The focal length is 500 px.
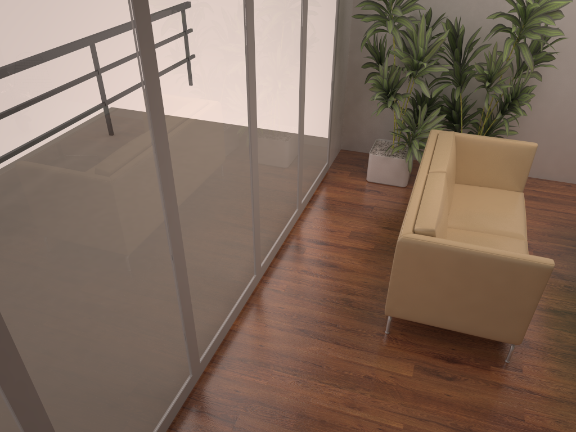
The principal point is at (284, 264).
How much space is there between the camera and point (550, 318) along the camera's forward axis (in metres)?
3.55

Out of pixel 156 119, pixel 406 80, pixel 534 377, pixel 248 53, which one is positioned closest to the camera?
pixel 156 119

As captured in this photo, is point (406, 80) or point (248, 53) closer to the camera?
point (248, 53)

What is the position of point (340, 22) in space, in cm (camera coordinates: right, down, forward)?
(52, -225, 462)

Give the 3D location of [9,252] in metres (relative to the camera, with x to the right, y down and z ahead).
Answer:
(-0.81, -0.04, 1.47)

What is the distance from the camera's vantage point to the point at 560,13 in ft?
13.0

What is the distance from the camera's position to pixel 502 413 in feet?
9.53

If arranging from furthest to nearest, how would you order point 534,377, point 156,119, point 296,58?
1. point 296,58
2. point 534,377
3. point 156,119

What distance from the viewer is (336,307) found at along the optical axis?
143 inches

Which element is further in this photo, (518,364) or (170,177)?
(518,364)

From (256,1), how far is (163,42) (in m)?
1.01

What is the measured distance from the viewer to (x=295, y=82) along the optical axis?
370 cm

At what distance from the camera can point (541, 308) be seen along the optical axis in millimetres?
3633

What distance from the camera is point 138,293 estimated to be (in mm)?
2204

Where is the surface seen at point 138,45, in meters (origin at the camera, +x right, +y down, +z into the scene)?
(-0.54, -0.81, 1.84)

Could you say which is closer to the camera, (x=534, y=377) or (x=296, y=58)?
(x=534, y=377)

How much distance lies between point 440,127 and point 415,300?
2.22m

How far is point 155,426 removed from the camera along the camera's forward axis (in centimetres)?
264

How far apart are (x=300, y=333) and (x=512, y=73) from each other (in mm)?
3126

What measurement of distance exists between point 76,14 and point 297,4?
7.32ft

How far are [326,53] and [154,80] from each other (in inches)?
109

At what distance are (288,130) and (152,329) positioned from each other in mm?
2035

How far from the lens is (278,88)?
3.38 metres
